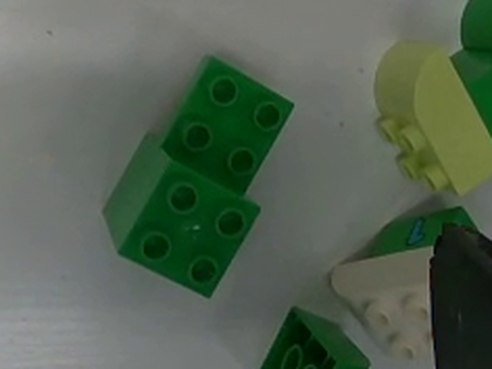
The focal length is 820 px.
> Trimming the picture strip by strip from its top, does the half-hidden green brick at (x=224, y=130) survive longer than the dark green stepped brick at (x=178, y=224)?
A) no B) yes
A
> Suppose a haze effect is added that grows stronger toward the bottom of the picture; which of the half-hidden green brick at (x=224, y=130) or the dark green stepped brick at (x=178, y=224) looks hazier?
A) the half-hidden green brick B) the dark green stepped brick
B
